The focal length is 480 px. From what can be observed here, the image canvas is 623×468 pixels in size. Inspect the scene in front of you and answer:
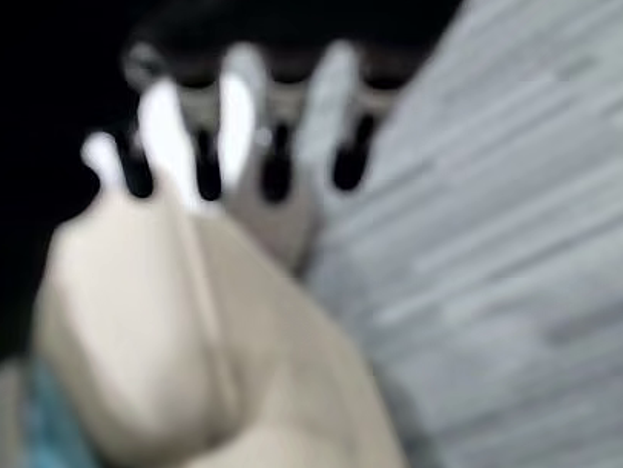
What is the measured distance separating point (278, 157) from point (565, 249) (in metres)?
0.679

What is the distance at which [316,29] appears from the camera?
0.078 m

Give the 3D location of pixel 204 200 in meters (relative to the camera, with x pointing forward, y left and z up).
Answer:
(0.151, 0.034, 0.011)

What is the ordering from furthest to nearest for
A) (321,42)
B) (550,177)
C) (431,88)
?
(431,88), (550,177), (321,42)

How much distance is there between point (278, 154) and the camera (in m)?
0.140

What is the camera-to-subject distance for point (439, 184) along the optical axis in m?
0.876

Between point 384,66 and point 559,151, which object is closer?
point 384,66

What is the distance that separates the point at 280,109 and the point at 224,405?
29.2cm

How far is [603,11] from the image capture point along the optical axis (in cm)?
94.5

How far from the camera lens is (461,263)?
773mm

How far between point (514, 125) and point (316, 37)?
88.2cm

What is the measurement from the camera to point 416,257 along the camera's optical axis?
2.665ft

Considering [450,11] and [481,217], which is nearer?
[450,11]

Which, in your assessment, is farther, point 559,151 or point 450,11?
point 559,151

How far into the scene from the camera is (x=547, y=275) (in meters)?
0.708

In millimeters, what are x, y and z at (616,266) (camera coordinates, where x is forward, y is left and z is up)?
(678, -388, -44)

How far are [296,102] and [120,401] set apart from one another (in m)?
0.299

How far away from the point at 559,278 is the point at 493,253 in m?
0.094

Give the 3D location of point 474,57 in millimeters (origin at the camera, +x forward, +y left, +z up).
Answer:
(1026, -311, 339)

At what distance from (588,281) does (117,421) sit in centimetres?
61.4

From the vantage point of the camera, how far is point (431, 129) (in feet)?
3.163

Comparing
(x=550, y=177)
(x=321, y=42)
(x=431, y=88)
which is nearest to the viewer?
(x=321, y=42)

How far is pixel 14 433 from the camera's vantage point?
0.063m
